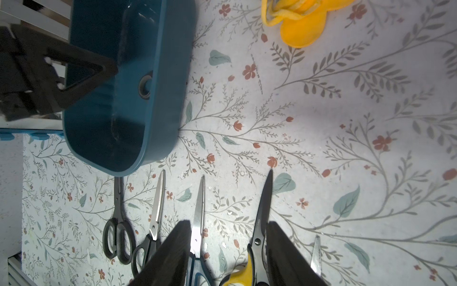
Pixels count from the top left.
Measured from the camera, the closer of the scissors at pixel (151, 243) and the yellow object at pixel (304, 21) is the yellow object.
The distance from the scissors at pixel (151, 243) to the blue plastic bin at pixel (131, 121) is 0.18 m.
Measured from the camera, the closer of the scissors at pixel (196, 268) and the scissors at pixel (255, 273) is the scissors at pixel (255, 273).
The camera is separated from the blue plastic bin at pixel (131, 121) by 0.26 m.
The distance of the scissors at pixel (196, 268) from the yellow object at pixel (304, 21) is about 0.30 m.
